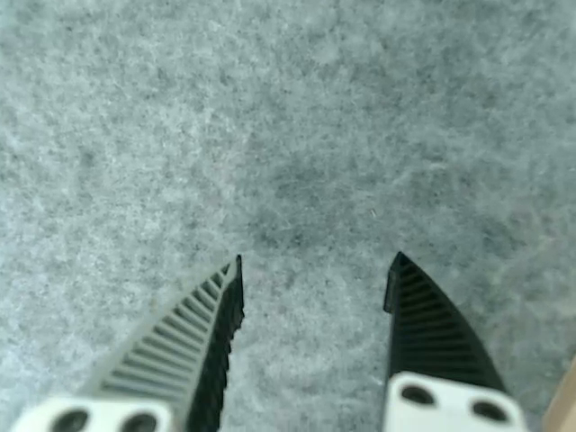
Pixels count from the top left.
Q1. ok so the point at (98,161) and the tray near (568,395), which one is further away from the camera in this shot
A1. The tray near (568,395) is deeper.

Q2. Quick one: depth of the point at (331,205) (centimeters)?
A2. Roughly 13.3cm.

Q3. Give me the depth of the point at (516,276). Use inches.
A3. That's 5.7in.

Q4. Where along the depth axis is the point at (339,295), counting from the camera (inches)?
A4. About 5.6in.

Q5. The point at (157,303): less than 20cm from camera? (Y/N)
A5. Y

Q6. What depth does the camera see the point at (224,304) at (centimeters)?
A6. 10.4cm or so.

